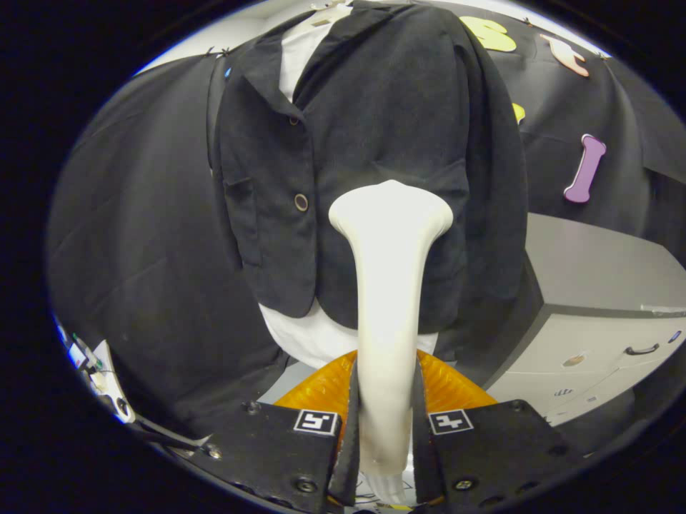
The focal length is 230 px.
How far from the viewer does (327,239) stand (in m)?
0.272

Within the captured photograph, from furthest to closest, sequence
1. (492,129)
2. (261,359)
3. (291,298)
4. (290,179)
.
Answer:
(261,359)
(291,298)
(290,179)
(492,129)

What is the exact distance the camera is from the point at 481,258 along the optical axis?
23.9cm

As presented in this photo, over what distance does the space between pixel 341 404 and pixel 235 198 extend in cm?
32.9

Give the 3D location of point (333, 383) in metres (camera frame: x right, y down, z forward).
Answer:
(-0.008, 0.071, 0.098)

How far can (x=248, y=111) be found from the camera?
0.236m

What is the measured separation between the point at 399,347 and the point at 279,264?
243 mm

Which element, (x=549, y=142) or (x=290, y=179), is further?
(x=549, y=142)

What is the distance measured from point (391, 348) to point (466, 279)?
0.717 ft

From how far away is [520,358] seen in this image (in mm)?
209

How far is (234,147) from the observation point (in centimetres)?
27.3

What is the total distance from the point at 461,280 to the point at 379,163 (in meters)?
0.180

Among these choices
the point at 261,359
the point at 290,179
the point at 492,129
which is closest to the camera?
the point at 492,129

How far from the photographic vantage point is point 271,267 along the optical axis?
0.329m

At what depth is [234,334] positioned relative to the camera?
100.4cm

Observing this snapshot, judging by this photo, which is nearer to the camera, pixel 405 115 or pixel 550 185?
pixel 405 115

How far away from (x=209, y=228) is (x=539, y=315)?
40.65 inches

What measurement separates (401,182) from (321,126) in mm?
122

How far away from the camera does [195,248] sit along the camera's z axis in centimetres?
78.4

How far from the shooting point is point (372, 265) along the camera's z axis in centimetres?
13.6

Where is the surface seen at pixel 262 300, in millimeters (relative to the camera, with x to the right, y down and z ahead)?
(-141, 84, 374)

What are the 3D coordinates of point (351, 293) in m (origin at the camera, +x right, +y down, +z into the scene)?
(0.010, 0.052, 0.284)
